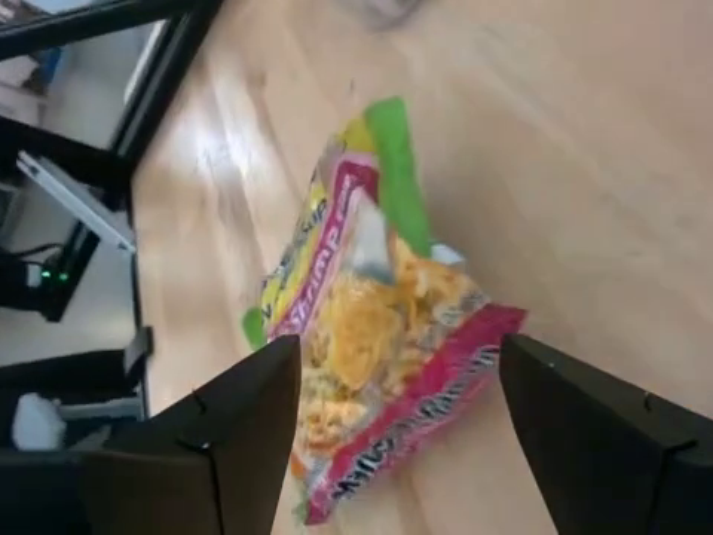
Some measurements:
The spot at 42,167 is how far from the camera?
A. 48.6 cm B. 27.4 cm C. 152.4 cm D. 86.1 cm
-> A
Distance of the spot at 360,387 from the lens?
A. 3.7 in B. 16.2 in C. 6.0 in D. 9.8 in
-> C
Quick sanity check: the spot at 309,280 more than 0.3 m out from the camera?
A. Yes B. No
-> B
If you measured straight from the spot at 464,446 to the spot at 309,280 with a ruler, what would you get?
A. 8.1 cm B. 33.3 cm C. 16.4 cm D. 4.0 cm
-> A
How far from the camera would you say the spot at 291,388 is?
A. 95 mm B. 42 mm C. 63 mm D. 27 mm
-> A
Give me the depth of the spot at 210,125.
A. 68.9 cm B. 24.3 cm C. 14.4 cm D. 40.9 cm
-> D
